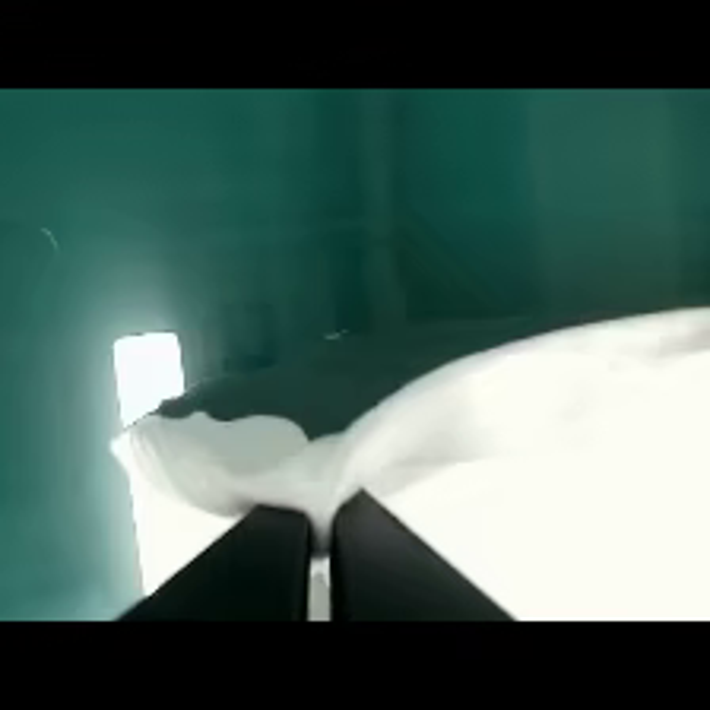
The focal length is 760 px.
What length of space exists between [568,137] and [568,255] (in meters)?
0.048

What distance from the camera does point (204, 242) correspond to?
0.301 meters

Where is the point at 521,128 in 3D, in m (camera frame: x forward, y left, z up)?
(0.314, -0.079, 0.099)

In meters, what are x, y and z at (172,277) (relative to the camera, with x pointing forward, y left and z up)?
(0.300, 0.062, 0.035)

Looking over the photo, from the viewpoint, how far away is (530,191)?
315 mm

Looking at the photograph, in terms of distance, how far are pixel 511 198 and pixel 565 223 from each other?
0.082ft

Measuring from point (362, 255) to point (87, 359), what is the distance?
117 millimetres

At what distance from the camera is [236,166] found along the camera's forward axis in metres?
0.303

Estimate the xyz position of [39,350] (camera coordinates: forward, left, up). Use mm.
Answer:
(294, 112, 7)

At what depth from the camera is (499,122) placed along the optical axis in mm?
314

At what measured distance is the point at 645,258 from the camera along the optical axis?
323 mm

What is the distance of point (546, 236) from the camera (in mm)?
318

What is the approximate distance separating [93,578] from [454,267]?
191 mm

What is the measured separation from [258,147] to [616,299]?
0.162 m

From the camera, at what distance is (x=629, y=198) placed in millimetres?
320

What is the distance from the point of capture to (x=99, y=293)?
0.973ft

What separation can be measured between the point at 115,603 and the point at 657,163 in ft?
0.941

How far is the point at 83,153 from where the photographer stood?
297 millimetres
